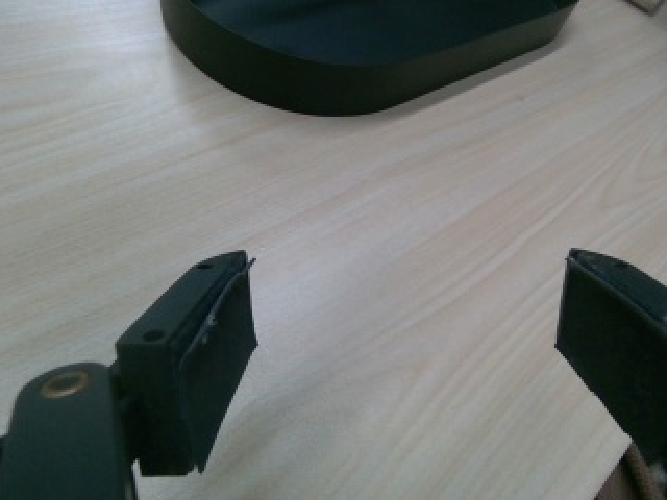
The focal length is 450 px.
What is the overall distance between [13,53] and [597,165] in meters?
0.288

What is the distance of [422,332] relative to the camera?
0.554 ft

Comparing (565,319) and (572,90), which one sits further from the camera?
(572,90)

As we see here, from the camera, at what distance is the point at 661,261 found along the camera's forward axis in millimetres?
214

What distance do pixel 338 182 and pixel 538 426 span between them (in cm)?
12.4

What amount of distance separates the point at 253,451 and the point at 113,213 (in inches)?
3.85

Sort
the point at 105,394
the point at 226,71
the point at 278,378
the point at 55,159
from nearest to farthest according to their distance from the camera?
1. the point at 105,394
2. the point at 278,378
3. the point at 55,159
4. the point at 226,71

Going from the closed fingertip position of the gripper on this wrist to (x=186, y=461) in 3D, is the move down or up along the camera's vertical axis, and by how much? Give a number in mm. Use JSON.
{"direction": "down", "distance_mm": 25}

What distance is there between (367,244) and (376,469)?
8.3cm

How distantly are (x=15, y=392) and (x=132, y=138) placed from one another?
102 mm

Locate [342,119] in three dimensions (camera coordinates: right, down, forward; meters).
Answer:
(0.005, -0.063, 0.219)

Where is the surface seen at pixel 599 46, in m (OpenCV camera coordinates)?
(0.195, -0.149, 0.317)

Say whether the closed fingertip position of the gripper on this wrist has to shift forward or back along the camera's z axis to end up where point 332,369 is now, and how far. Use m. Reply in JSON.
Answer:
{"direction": "forward", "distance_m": 0.042}

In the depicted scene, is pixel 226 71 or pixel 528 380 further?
pixel 226 71

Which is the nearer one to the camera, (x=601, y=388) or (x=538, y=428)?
(x=601, y=388)

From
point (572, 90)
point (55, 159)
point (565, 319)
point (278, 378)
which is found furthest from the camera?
point (572, 90)

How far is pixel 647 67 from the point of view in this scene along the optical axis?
0.317m

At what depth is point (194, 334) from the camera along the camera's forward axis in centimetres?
7.3

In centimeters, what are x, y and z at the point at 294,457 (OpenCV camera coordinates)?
(-1.2, 6.3, 13.9)

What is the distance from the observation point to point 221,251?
6.71 inches

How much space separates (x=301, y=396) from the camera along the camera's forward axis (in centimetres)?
14.8

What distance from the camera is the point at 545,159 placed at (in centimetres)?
23.6

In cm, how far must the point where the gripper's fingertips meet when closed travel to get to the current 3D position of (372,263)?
6.8

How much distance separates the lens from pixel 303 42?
0.243 meters

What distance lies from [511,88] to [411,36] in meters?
0.068

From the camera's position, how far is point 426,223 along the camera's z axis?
0.196 metres

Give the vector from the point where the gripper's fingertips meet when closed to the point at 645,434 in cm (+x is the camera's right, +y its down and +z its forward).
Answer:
(3.5, 2.3, -4.1)
